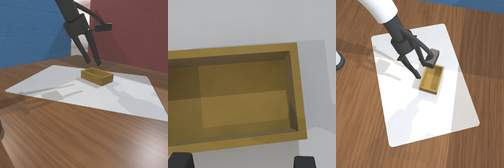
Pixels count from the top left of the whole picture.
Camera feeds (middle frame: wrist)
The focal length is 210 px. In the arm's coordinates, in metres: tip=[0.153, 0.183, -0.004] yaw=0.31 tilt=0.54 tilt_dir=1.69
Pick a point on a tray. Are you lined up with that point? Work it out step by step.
Tray: pixel (219, 98)
Spot straight below the gripper: (247, 142)
Error right in the image ≈ -0.026 m
Error up in the image ≈ 0.038 m
Image right, in the arm's axes = (cos(yaw), sin(yaw)) = (cos(0.31), sin(0.31)) = (0.952, 0.305)
Image up, in the arm's axes = (-sin(yaw), cos(yaw)) = (-0.305, 0.952)
Move = error right × image right + error up × image up = -0.026 × (0.952, 0.305) + 0.038 × (-0.305, 0.952) = (-0.036, 0.028) m
New position = tip + move = (0.153, 0.183) + (-0.036, 0.028) = (0.117, 0.211) m
Length of the move = √((-0.036)² + 0.028²) = 0.046 m
Lined up (within 0.02 m)? 0.046 ≥ 0.02, so no
